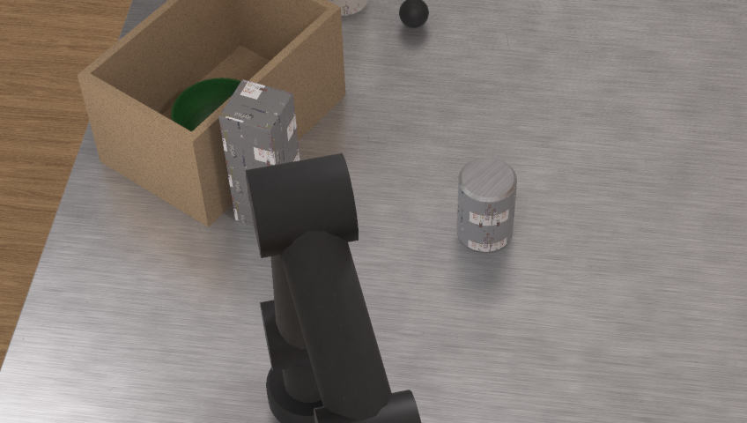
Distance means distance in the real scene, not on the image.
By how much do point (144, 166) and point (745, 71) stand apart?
0.87 m

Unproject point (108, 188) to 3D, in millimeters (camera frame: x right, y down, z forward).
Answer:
(-362, -32, 1936)

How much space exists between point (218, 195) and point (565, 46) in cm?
58.0

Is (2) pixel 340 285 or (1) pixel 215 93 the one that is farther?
(1) pixel 215 93

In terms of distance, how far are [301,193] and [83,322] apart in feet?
2.20

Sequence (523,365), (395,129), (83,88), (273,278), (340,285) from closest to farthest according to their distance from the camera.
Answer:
(340,285) < (273,278) < (523,365) < (83,88) < (395,129)

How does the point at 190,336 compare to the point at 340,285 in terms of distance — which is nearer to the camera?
the point at 340,285

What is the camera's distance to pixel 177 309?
1804mm

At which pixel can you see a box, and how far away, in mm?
(256, 137), 1737 mm

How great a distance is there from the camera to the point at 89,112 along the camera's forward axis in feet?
6.19

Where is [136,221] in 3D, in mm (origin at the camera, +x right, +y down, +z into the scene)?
(-318, 14, 1898)

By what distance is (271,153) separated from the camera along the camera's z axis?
175.1 cm

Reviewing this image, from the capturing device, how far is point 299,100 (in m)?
1.93

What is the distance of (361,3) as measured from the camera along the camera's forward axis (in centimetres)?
213.2

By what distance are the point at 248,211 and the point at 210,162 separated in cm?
9.0

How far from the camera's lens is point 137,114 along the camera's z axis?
1.80m

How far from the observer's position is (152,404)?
171.6 cm

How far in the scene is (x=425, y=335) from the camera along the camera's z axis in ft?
5.80

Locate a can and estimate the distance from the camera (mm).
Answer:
(486,204), 1769 mm
